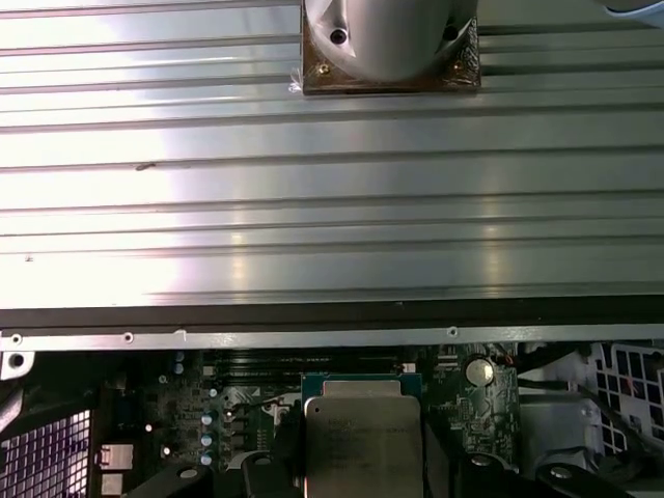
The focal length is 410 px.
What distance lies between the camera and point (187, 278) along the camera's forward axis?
0.363 metres

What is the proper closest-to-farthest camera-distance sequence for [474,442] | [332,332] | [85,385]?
[332,332] → [85,385] → [474,442]

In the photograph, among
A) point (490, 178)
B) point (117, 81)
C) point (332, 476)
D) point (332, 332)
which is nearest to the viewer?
point (332, 476)

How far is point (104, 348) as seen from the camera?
17.4 cm

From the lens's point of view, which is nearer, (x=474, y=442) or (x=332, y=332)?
(x=332, y=332)

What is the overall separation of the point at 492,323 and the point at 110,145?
370mm

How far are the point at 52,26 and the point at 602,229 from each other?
0.555 m

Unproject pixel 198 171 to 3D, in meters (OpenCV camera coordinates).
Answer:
(-0.120, -0.076, 0.375)

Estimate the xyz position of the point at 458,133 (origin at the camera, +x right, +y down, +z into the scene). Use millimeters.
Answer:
(115, -110, 369)

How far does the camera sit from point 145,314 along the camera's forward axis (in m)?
0.175

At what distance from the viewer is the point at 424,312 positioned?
17.1 cm

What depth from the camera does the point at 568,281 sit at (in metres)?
0.350

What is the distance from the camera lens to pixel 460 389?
1.015 ft

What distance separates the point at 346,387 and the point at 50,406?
0.592ft

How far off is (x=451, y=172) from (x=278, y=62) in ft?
0.628

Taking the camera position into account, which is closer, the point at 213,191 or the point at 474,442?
the point at 474,442

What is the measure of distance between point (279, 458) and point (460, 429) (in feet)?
0.765

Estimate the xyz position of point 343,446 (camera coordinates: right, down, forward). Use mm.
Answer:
(5, 69, 147)

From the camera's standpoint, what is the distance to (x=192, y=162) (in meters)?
0.376

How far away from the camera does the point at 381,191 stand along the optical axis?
366mm

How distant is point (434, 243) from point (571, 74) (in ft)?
0.668

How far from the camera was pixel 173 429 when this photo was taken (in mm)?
312

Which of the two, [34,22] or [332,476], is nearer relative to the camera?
[332,476]
